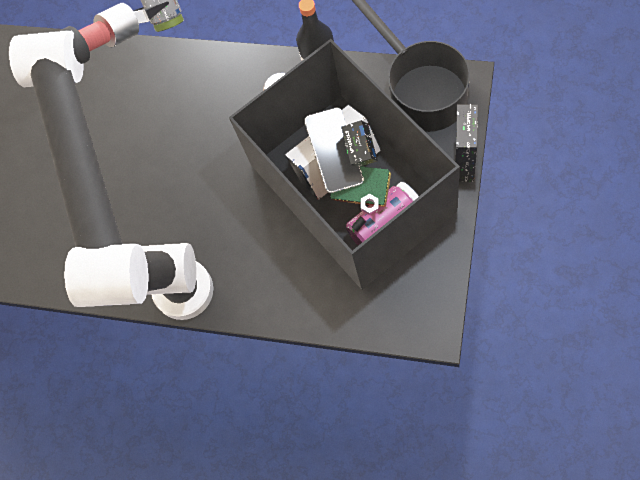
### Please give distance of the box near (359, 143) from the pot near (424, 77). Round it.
~0.4 meters

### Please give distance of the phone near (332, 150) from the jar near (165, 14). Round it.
~0.4 meters

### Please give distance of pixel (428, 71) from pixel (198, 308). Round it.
~0.7 meters

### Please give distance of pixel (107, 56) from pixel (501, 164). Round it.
~1.4 meters

